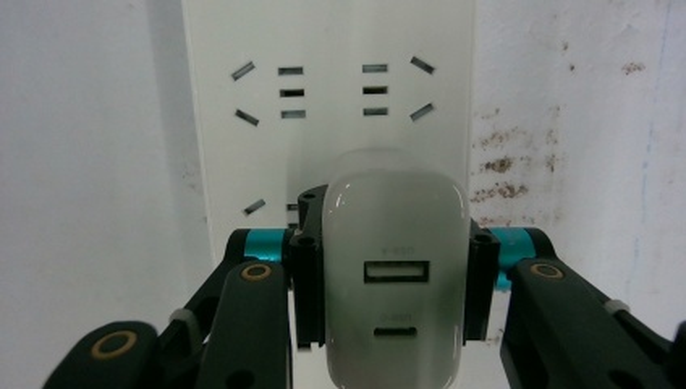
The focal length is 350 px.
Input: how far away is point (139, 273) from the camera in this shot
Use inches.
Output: 5.9
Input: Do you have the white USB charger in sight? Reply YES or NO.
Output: YES
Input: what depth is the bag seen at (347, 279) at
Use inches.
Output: not in frame
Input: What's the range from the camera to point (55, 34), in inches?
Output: 5.1
